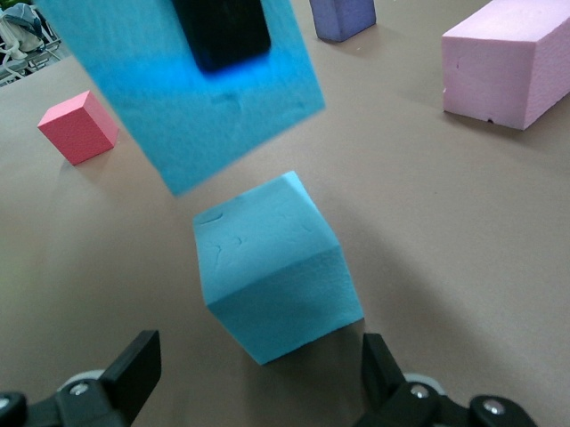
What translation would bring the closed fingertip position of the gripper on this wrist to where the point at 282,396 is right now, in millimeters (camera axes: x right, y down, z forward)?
(9, 27, 0)

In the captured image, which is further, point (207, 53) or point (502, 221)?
point (502, 221)

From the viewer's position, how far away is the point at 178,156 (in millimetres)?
135

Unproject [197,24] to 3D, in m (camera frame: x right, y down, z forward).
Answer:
(-0.030, -0.064, 0.114)

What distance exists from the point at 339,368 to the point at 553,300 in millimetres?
103

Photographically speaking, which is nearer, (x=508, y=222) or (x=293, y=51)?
(x=293, y=51)

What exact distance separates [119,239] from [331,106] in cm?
23.3

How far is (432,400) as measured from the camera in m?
0.10

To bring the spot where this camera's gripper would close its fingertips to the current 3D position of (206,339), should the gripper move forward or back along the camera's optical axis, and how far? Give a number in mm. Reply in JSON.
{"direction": "forward", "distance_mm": 36}

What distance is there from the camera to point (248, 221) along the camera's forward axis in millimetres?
164

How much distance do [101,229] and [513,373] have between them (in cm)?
32.4

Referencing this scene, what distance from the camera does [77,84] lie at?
0.76m

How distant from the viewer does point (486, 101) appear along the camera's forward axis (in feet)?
0.80

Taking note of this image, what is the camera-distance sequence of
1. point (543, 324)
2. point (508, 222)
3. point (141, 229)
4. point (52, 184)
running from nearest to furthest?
1. point (543, 324)
2. point (508, 222)
3. point (141, 229)
4. point (52, 184)

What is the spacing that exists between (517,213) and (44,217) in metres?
0.43

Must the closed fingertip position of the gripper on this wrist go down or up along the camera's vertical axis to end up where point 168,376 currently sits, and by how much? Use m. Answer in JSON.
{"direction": "down", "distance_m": 0.031}

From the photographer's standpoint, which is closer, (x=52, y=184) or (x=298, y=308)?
(x=298, y=308)

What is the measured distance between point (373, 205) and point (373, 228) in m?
0.02

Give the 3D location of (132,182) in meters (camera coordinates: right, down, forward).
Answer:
(-0.163, -0.034, 0.361)

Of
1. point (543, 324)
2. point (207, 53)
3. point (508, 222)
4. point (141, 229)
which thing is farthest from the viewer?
point (141, 229)

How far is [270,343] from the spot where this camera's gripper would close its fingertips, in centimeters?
0.4

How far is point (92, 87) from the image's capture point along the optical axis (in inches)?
27.57

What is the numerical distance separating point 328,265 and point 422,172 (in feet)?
0.43

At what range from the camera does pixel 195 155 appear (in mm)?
137

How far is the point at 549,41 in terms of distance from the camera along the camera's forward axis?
0.661 feet

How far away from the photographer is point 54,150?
50.4 centimetres

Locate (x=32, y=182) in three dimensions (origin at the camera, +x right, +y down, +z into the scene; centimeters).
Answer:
(-33.4, -4.2, 44.7)
